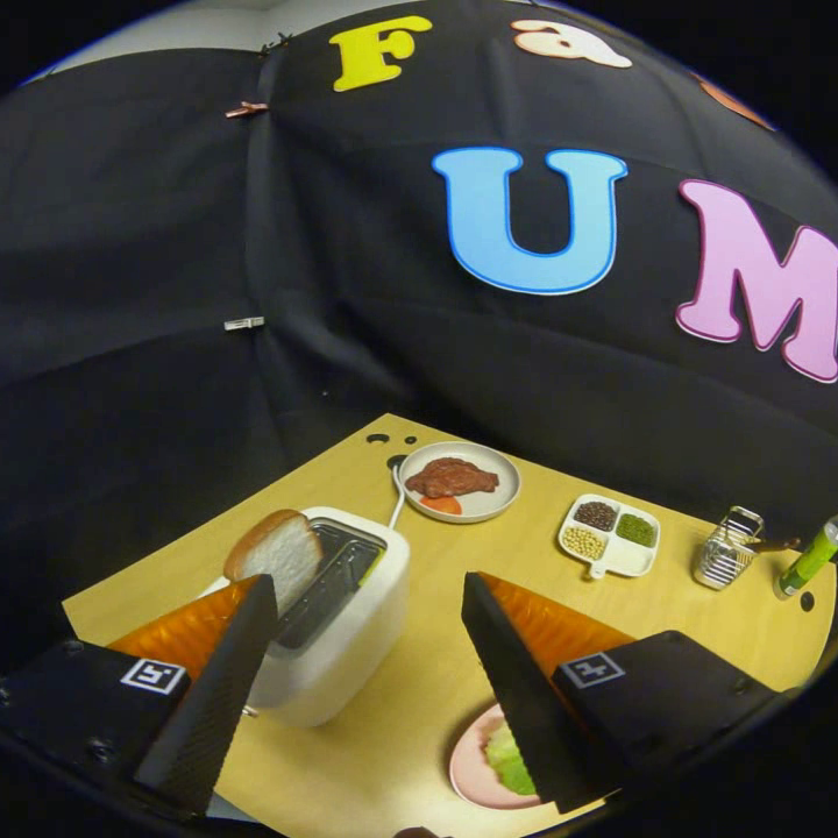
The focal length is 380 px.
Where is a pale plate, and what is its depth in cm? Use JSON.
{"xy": [491, 501], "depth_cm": 57.9}
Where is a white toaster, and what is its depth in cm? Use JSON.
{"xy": [346, 658], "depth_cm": 22.8}
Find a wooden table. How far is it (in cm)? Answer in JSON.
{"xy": [666, 617], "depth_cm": 33.1}
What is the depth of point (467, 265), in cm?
61.2
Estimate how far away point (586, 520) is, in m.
0.505
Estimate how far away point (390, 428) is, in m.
0.834
